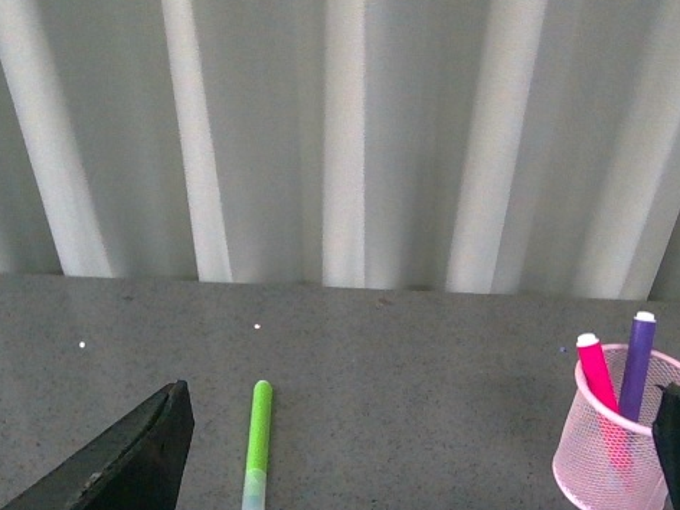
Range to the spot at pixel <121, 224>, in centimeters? That's 66.2 centimeters.
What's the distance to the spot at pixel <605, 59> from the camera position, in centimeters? The depth is 55.6 centimeters.
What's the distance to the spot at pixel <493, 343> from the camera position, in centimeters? Looks like 57.4 centimeters.
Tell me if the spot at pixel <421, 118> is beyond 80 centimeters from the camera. no
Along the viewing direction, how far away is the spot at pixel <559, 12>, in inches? I'd say 20.1 inches.
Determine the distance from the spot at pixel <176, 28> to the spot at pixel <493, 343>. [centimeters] Around 42.1 centimeters, point to point.
